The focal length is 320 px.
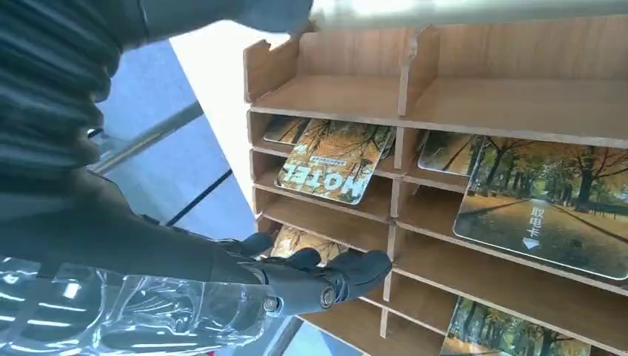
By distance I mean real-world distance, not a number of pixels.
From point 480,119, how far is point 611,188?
0.051 meters

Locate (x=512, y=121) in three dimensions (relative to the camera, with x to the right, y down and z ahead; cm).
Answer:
(7.9, -2.4, 12.7)

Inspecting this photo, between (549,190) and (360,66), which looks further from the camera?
(360,66)

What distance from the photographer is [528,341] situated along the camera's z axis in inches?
5.82

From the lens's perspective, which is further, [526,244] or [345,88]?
[345,88]

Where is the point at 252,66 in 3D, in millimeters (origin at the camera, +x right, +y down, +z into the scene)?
(-39, -70, 198)

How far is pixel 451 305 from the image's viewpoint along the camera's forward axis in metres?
0.173

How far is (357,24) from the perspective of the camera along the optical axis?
21.3 cm

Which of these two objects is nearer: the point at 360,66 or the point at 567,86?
the point at 567,86

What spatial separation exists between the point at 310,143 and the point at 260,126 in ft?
0.139

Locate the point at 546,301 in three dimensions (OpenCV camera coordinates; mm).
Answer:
(103, 54, 141)

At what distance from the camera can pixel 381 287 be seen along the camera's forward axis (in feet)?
0.607

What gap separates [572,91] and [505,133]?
0.044 metres

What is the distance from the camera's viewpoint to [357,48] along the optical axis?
19.8cm

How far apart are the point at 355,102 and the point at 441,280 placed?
0.331ft

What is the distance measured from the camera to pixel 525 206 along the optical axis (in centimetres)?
12.5

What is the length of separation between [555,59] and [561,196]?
0.069m

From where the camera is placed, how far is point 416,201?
6.65 inches

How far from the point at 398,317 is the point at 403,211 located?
0.073 m

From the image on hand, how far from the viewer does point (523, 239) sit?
11.9 centimetres

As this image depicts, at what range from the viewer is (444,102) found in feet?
0.495
